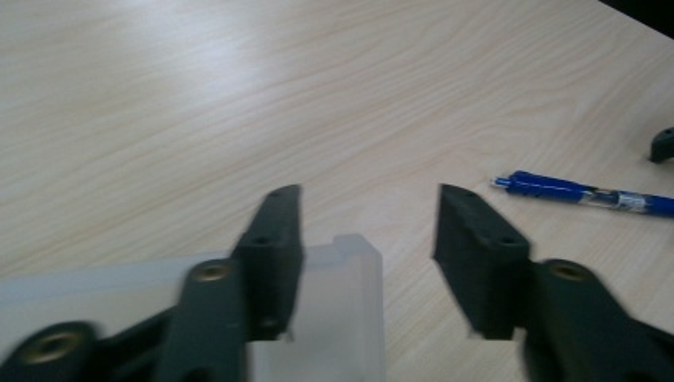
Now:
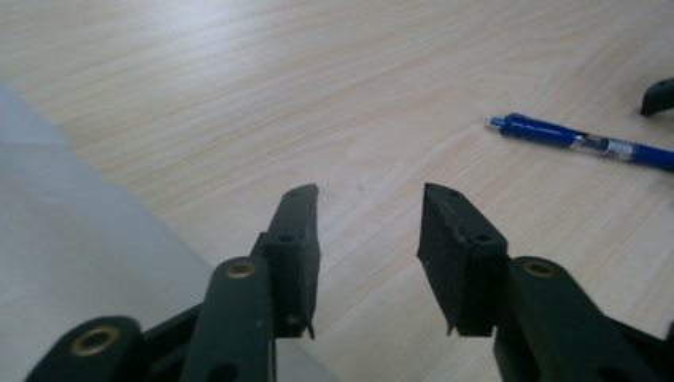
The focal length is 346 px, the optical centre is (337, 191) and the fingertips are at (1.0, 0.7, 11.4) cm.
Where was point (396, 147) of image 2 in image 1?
[402, 214]
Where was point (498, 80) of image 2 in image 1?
[501, 136]
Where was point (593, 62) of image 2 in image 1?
[596, 110]
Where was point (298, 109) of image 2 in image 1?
[304, 181]
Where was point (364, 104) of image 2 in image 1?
[369, 171]
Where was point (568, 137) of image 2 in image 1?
[576, 193]
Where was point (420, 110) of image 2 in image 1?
[424, 174]
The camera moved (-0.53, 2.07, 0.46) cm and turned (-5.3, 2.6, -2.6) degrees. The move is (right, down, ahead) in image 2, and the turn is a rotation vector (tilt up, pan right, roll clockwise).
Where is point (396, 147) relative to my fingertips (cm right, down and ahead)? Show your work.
Match in image 1: (402, 214)
Lens distortion: small
Without the rotation = (402, 214) rotated by (5.3, -2.6, 2.6) degrees = (385, 184)
Disparity in y = 184 - 147 = 37 px
Pixels from centre = 184 - 191 = -7 px
Depth = (focal length * move down - pixels from centre * move ahead) / disparity = (346 * 2.07 - (-7) * 0.46) / 37 = (716.22 - (-3.22)) / 37 = 719.44 / 37 = 19.4 cm
Right of the camera = (x - centre x) * depth / focal length = (396 - 337) * 19.4 / 346 = 3.3 cm
Down from the camera = (y - centre y) * depth / focal length = (147 - 191) * 19.4 / 346 = -2.5 cm
From the fingertips = (right, down, depth) - fingertips = (3.3, -2.5, 19.4) - (1.0, 0.7, 11.4) = (2.3, -3.2, 8.0) cm
Between the fingers? no
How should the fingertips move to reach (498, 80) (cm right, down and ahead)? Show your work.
Match in image 1: (501, 136)
Lens distortion: small
Without the rotation = (501, 136) rotated by (5.3, -2.6, 2.6) degrees = (488, 111)
Disparity in y = 111 - 80 = 31 px
Pixels from centre = 111 - 191 = -80 px
Depth = (focal length * move down - pixels from centre * move ahead) / disparity = (346 * 2.07 - (-80) * 0.46) / 31 = (716.22 - (-36.8)) / 31 = 753.02 / 31 = 24.3 cm
Right of the camera = (x - centre x) * depth / focal length = (498 - 337) * 24.3 / 346 = 11.3 cm
Down from the camera = (y - centre y) * depth / focal length = (80 - 191) * 24.3 / 346 = -7.8 cm
From the fingertips = (right, down, depth) - fingertips = (11.3, -7.8, 24.3) - (1.0, 0.7, 11.4) = (10.3, -8.5, 12.9) cm
Between the fingers? no
